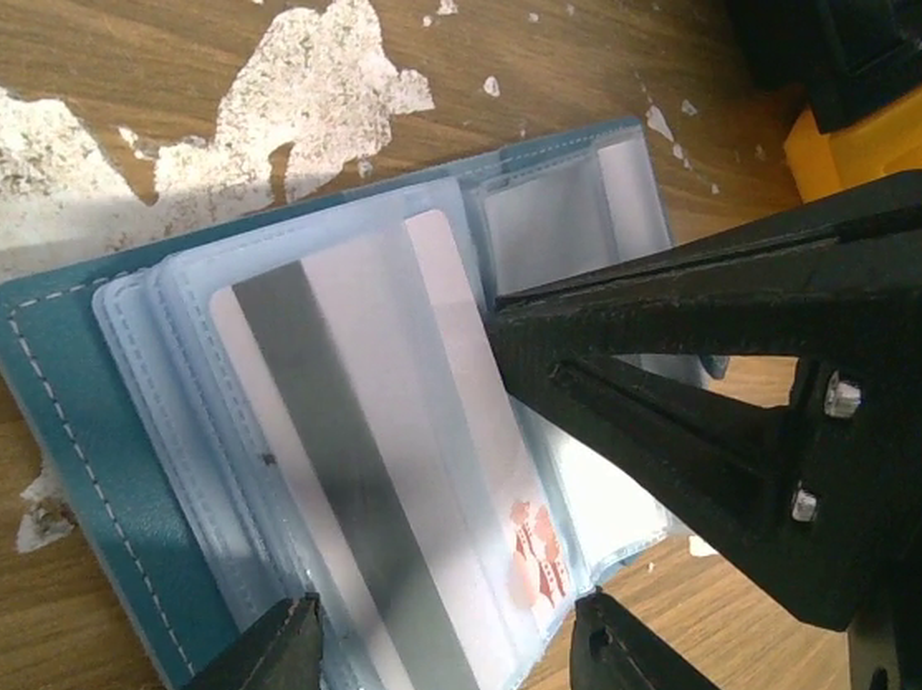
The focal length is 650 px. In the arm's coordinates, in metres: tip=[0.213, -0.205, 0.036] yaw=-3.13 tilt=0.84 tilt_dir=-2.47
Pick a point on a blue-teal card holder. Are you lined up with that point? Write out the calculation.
Blue-teal card holder: pixel (55, 414)
Going straight down, the gripper lands at: (390, 616)
Error right in the picture ≈ -0.047 m
Error up in the picture ≈ 0.034 m
Picture right, in the arm's axes = (cos(yaw), sin(yaw)) = (cos(-3.13), sin(-3.13)) = (-1.000, -0.012)
Picture up, in the arm's axes = (-sin(yaw), cos(yaw)) = (0.012, -1.000)
Move = error right · picture right + error up · picture up = -0.047 · (-1.000, -0.012) + 0.034 · (0.012, -1.000) = (0.047, -0.033) m
Target = tip + move = (0.213, -0.205) + (0.047, -0.033) = (0.260, -0.238) m
Distance to move = √(0.047² + (-0.033)²) = 0.057 m
Lined up (within 0.02 m)? 0.057 ≥ 0.02, so no
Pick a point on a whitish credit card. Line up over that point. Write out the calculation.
Whitish credit card: pixel (394, 447)
Going straight down, the gripper lands at: (390, 616)
Error right in the picture ≈ 0.001 m
Error up in the picture ≈ 0.027 m
Picture right, in the arm's axes = (cos(yaw), sin(yaw)) = (cos(-3.13), sin(-3.13)) = (-1.000, -0.012)
Picture up, in the arm's axes = (-sin(yaw), cos(yaw)) = (0.012, -1.000)
Move = error right · picture right + error up · picture up = 0.001 · (-1.000, -0.012) + 0.027 · (0.012, -1.000) = (-0.001, -0.027) m
Target = tip + move = (0.213, -0.205) + (-0.001, -0.027) = (0.212, -0.232) m
Distance to move = √((-0.001)² + (-0.027)²) = 0.027 m
Already lined up (within 0.02 m)? 0.027 ≥ 0.02, so no
